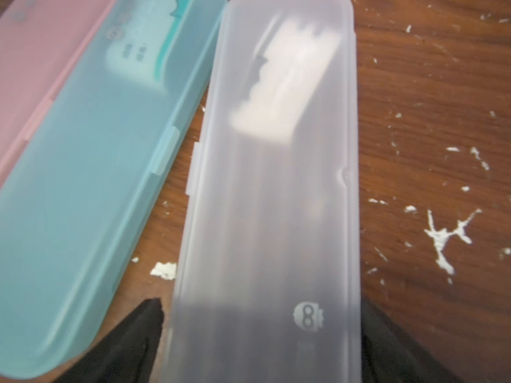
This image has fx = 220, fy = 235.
| distance from camera to the frosted case located at (266, 320) | 9.3 centimeters |
| the teal pencil case located at (32, 284) distance (gripper tips) | 10.7 centimeters |
| jaw alignment to the frosted case located at (266, 320) | 0.9 centimeters to the right, then 0.1 centimeters down |
